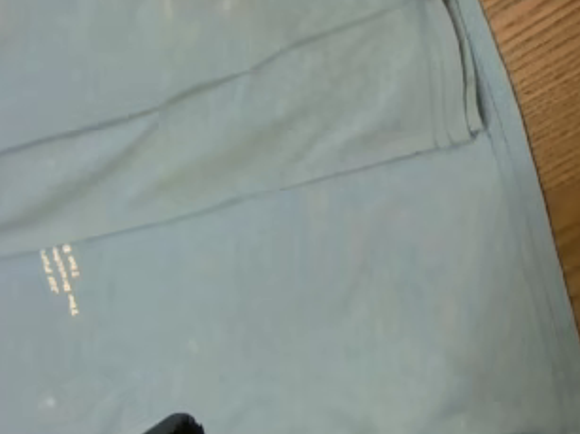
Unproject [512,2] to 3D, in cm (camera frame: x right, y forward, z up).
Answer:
(9.3, 24.6, 9.0)

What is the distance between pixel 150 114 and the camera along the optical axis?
0.321 metres

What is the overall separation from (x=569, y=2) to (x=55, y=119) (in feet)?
0.851

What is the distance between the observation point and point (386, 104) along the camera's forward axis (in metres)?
0.272

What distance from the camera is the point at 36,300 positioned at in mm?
369

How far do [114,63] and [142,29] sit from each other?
0.023 metres

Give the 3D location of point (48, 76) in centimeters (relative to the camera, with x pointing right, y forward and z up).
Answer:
(-12.1, 34.0, 7.2)

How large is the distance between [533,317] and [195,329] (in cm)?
17.3

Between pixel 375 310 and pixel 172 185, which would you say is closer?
pixel 375 310

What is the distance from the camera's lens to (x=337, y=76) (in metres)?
0.279

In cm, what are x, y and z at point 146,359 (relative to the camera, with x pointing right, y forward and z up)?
(-7.6, 34.9, -7.8)

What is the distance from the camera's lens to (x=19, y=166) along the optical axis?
1.172 feet

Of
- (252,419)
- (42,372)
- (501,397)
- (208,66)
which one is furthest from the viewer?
(42,372)

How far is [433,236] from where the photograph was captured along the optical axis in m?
0.276

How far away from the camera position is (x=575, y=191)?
24.9 centimetres

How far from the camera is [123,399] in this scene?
360 millimetres

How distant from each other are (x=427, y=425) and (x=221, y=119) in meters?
0.180

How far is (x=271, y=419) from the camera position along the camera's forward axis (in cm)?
32.5

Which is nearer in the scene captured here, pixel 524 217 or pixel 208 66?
pixel 524 217

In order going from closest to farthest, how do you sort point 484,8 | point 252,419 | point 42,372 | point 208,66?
point 484,8
point 208,66
point 252,419
point 42,372

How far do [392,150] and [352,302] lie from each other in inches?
3.03

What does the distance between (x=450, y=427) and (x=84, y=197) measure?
0.223 metres

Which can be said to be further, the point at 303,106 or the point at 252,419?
the point at 252,419
